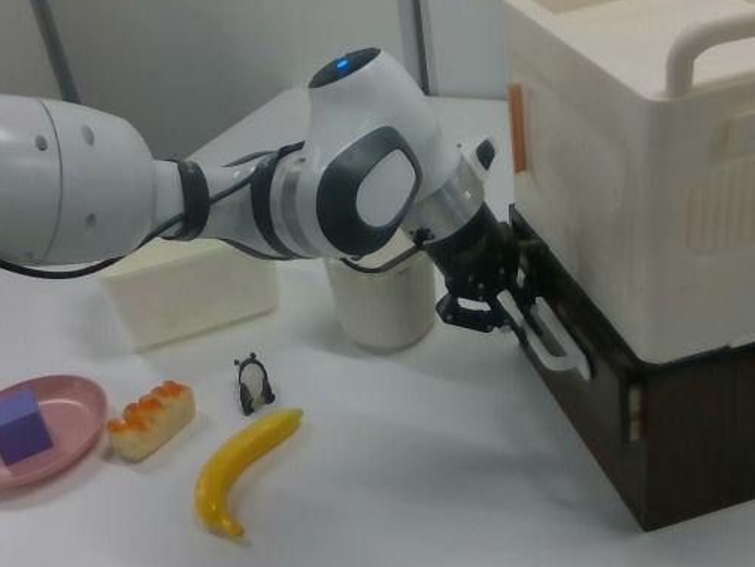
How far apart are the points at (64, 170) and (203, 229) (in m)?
0.22
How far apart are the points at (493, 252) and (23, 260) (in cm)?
43.4
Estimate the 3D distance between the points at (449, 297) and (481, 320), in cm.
4.2
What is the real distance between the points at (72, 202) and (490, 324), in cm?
47.8
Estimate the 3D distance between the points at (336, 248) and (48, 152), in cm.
25.1
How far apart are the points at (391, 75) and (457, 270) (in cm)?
20.2
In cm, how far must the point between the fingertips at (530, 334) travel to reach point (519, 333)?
2.4
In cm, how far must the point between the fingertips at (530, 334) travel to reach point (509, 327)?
3.4
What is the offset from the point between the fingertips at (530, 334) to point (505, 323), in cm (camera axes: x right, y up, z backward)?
-3.1, 1.4, 3.2
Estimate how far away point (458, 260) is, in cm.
85.1
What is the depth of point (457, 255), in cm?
84.8
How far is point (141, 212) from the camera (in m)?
0.60
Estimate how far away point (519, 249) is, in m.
0.89
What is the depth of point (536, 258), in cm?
90.0
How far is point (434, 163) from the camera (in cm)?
79.3
